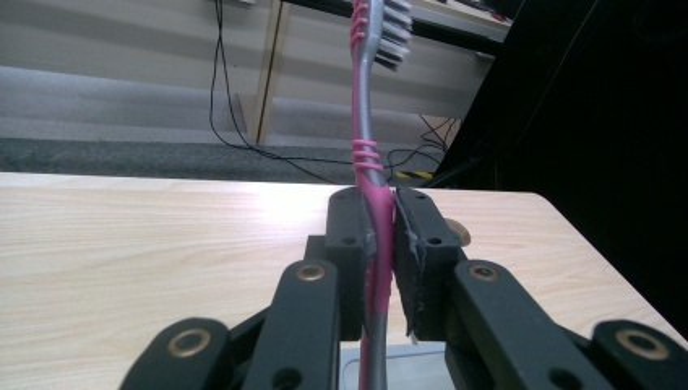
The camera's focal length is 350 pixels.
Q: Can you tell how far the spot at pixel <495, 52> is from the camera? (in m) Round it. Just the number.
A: 1.19
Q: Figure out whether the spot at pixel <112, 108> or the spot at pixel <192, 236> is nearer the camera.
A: spot at pixel <192, 236>
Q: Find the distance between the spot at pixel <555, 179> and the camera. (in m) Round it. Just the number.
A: 1.30
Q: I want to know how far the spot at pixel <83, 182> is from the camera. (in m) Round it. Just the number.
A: 0.34
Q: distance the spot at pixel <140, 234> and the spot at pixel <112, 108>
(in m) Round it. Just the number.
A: 1.38
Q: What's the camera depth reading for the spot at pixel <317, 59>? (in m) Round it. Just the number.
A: 1.38
